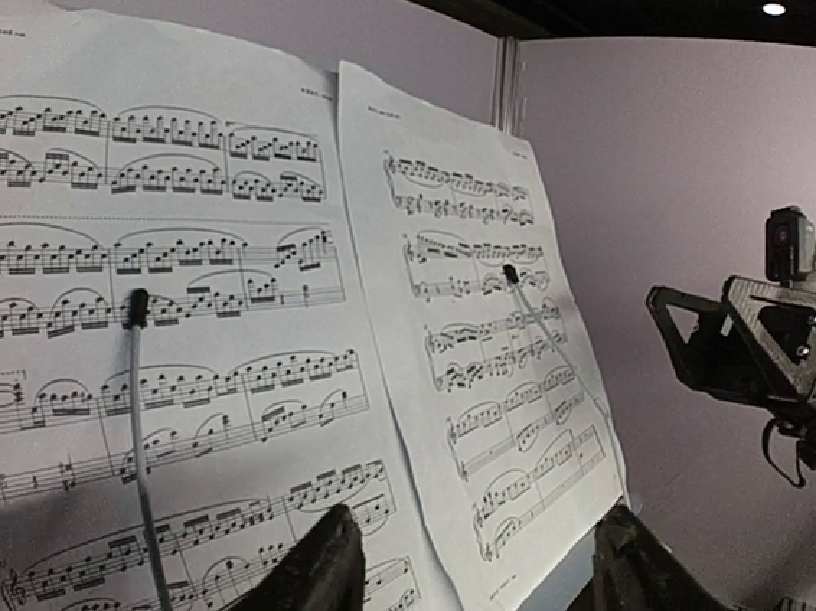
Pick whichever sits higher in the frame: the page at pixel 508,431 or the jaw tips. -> the page at pixel 508,431
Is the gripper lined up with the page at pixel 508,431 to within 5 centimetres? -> no
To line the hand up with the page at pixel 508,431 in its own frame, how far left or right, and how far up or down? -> 1.7 centimetres to the right and 10.0 centimetres down
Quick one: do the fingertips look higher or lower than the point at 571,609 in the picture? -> higher
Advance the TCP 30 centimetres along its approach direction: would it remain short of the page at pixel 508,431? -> no
